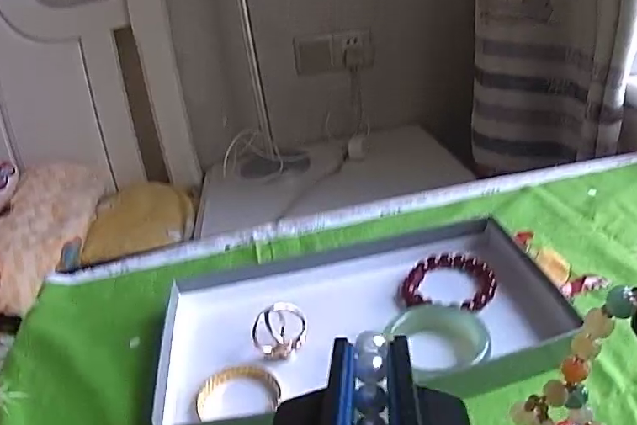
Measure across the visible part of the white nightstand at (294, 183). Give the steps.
Actual size ≈ 51.3 cm
Edges: (201, 203), (447, 151)
Size in pixels = √((447 - 201)² + (203 - 151)²) = 251 px
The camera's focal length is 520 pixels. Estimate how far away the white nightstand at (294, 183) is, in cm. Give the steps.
Depth = focal length × actual size / size in pixels = 520 × 51.3 / 251 = 106.3 cm
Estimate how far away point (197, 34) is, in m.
1.028
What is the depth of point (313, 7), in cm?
106.3
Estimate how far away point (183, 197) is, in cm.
105.0
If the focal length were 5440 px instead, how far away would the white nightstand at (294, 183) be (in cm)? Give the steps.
Depth = focal length × actual size / size in pixels = 5440 × 51.3 / 251 = 1111.8 cm
